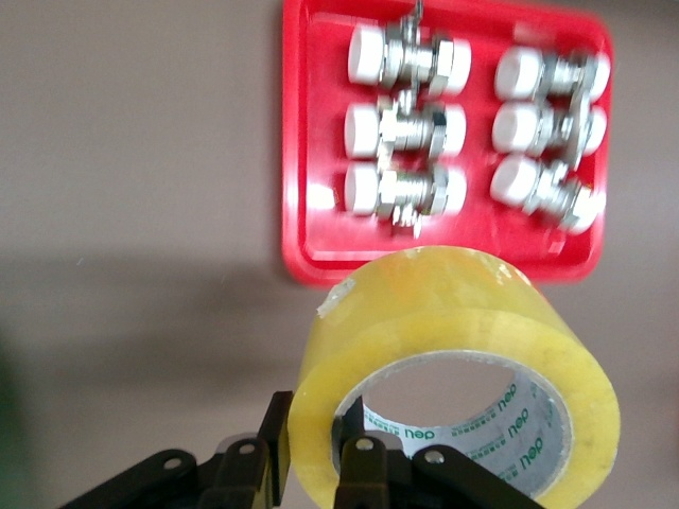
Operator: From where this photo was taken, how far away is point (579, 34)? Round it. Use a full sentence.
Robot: The distance from the camera to point (579, 34) is 0.39 metres.
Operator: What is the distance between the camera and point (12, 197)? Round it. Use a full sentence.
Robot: From the lens, point (12, 197) is about 0.31 metres away.
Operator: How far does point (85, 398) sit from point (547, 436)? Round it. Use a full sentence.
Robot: Taking depth into account, point (547, 436) and point (85, 398) are 0.35 metres apart.
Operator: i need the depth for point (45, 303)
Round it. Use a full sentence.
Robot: The distance from the camera to point (45, 303) comes out to 0.33 metres.
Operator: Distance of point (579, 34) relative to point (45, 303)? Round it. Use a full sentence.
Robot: Point (45, 303) and point (579, 34) sit about 0.54 metres from each other.
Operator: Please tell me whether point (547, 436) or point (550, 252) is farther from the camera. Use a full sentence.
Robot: Of point (547, 436) and point (550, 252), the more distant from the viewpoint is point (550, 252).
